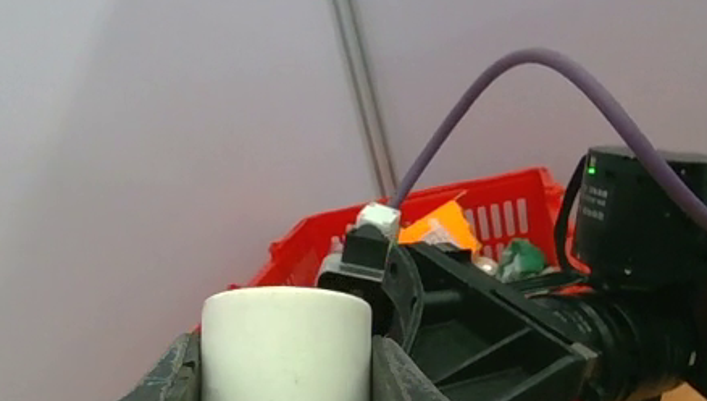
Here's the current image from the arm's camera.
the depth at the spot at pixel (359, 60)? A rough figure will do.
It's about 105 cm away.
What distance is the spot at pixel (612, 2) from the camera at? A rough figure will do.
Approximately 82 cm.
Which is farther from the spot the photo was taken from, the spot at pixel (355, 49) or the spot at pixel (158, 275)?
Probably the spot at pixel (355, 49).
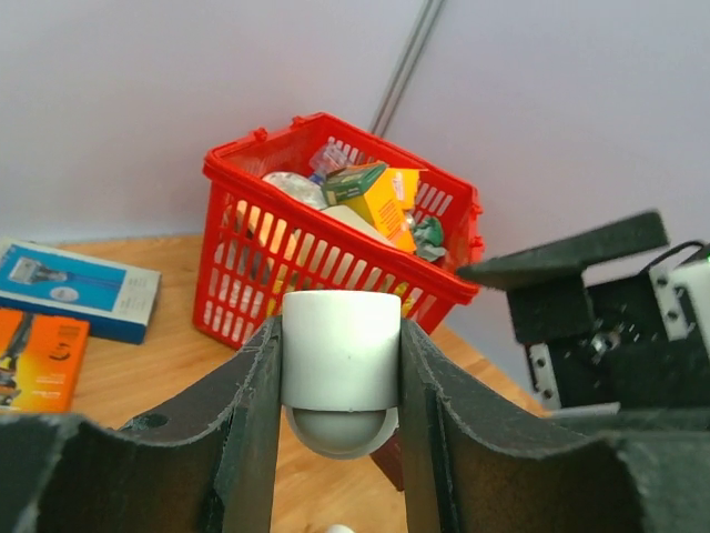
the depth at the spot at pixel (176, 493)? A rough figure will do.
It's about 5 cm away.
What distance is the spot at pixel (139, 277) from the camera at? A rough figure will do.
Approximately 61 cm.
Which is farther from the spot the photo was taken from, the spot at pixel (176, 144) or the spot at pixel (406, 423)?
Probably the spot at pixel (176, 144).
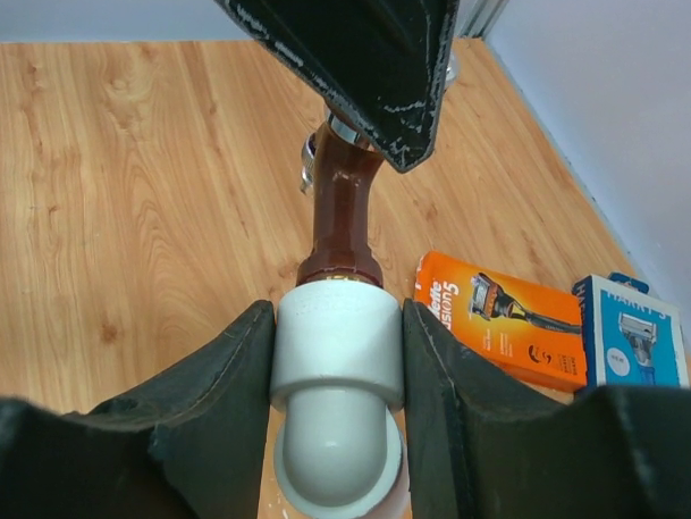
the depth at the spot at pixel (343, 111)? A rough figure will do.
It's about 13 cm away.
What distance is the spot at pixel (448, 126) from the camera at? A rough figure will do.
Approximately 63 cm.
Which is farther from the spot the photo was taken from, the spot at pixel (272, 74) or the spot at pixel (125, 343)?
Probably the spot at pixel (272, 74).
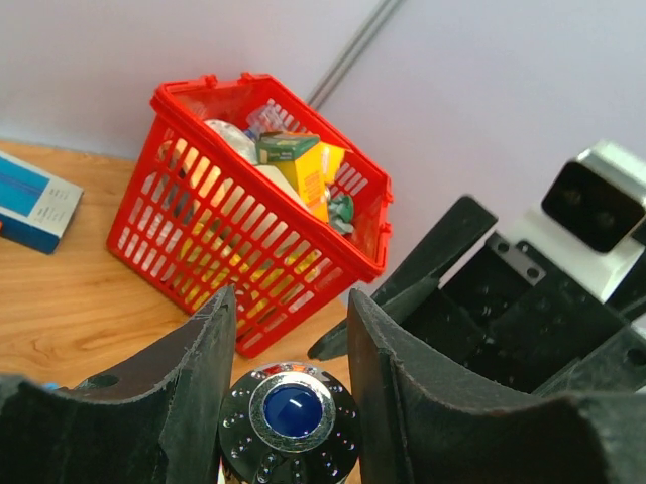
the depth at the spot at pixel (309, 163)? A rough figure will do.
It's about 62 cm away.
What distance is the spot at pixel (323, 128) from the camera at? A rough figure will do.
Approximately 84 cm.
Which is farther from the spot the photo was taken from, the spot at pixel (499, 62) or the spot at pixel (9, 47)?
Probably the spot at pixel (499, 62).
